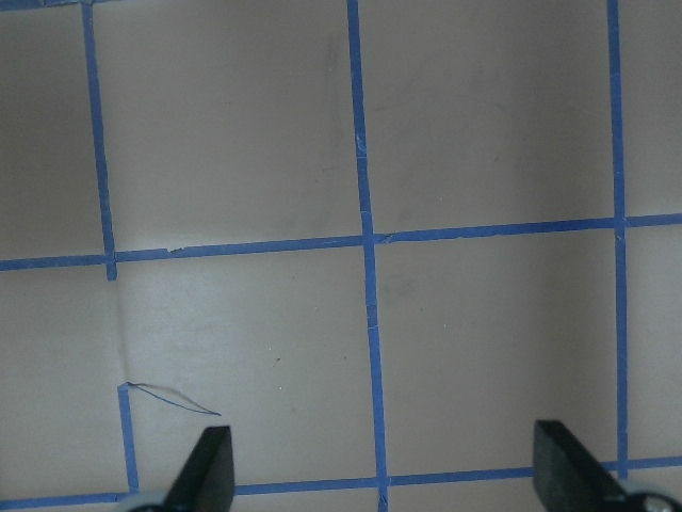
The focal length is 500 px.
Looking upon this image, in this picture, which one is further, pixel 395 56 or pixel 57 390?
pixel 57 390

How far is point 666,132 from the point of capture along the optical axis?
1.512 ft

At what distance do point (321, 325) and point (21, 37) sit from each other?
0.386 metres

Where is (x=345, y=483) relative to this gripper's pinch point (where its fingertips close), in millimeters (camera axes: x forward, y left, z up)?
(332, 9, -169)

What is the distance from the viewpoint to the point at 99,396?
1.592 feet

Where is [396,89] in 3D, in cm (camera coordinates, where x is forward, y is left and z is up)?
(45.8, -5.0, 15.4)

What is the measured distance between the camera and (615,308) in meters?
0.476

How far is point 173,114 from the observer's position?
1.510 ft

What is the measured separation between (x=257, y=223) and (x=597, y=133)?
1.079ft

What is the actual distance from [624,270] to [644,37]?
216 mm

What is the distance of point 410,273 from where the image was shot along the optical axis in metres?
0.473

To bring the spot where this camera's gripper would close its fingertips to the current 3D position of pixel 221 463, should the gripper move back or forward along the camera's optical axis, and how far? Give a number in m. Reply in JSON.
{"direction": "back", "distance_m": 0.028}

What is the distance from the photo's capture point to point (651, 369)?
1.579ft

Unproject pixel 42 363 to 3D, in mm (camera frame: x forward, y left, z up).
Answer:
(482, 294, -105)

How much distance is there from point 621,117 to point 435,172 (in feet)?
0.591

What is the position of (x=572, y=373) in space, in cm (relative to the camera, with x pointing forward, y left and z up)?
(48.2, -22.3, -11.5)

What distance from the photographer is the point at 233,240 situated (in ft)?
1.544

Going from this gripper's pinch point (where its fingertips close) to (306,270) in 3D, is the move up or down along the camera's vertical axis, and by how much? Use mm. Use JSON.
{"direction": "up", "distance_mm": 44}

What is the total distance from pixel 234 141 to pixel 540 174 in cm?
28.8

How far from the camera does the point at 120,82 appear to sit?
45.8 centimetres

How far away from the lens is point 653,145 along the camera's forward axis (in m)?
0.462

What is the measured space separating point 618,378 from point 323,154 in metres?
0.359

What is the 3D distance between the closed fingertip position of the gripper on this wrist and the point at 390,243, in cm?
32.0

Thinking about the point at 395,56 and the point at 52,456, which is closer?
the point at 395,56
